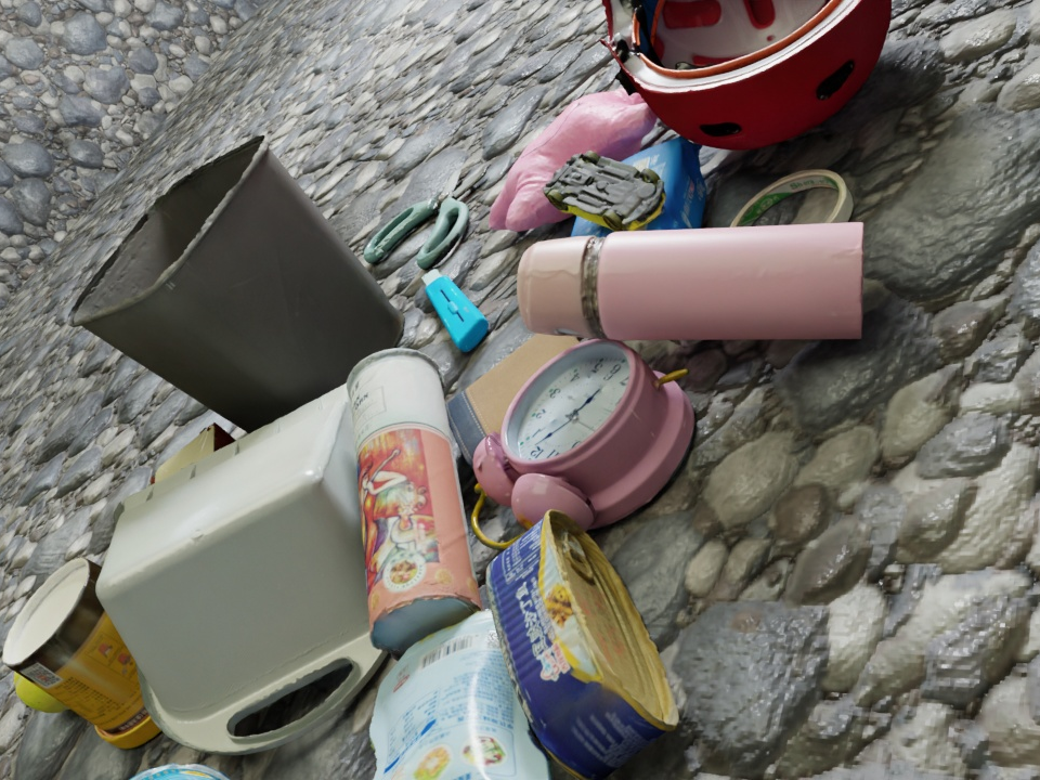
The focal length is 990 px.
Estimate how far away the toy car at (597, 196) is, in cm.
71.5
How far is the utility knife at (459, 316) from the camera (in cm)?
90.6
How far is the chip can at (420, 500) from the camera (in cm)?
65.6
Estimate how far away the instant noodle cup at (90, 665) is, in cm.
77.4
